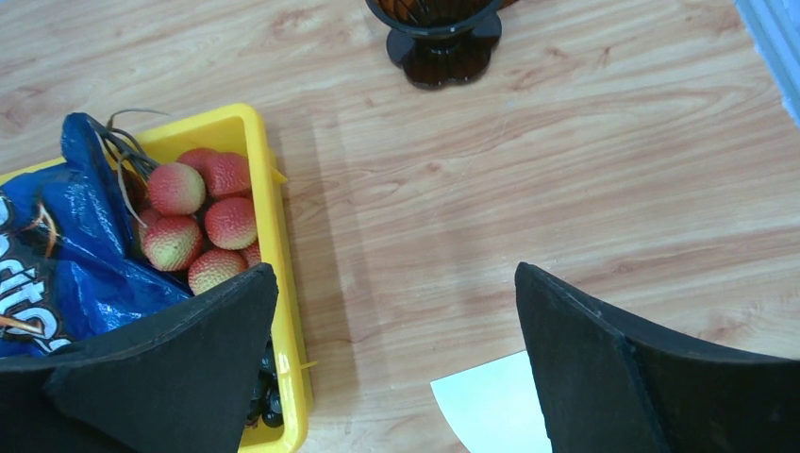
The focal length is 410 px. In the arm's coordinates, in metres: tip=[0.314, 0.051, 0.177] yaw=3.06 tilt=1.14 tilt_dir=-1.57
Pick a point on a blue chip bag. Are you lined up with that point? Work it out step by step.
Blue chip bag: pixel (78, 288)
Going straight down, the gripper lands at: (427, 301)
Offset right in the picture ≈ -0.222 m
Offset up in the picture ≈ 0.006 m
Picture right, in the arm's axes = (cos(yaw), sin(yaw)) = (cos(3.06), sin(3.06)) = (-0.997, 0.082)
Picture up, in the arm's axes = (-sin(yaw), cos(yaw)) = (-0.082, -0.997)
Move = offset right × picture right + offset up × picture up = -0.222 × (-0.997, 0.082) + 0.006 × (-0.082, -0.997) = (0.221, -0.024) m
Target = tip + move = (0.314, 0.051) + (0.221, -0.024) = (0.535, 0.027) m
Length of the move = √(0.221² + (-0.024)²) = 0.222 m
Lined up (within 0.02 m)? 0.222 ≥ 0.02, so no
